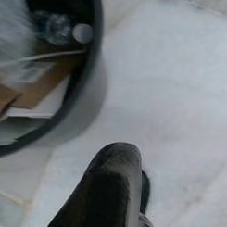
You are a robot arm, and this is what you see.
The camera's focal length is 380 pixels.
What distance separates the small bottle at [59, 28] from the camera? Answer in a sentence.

That's 518 millimeters.

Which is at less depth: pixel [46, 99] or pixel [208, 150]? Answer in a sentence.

The nearer one is pixel [46, 99].

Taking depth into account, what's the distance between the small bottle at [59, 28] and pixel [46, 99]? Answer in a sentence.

I get 100 millimeters.

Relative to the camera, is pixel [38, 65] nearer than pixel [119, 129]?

Yes

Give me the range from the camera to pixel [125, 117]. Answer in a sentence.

It's about 647 millimeters away.

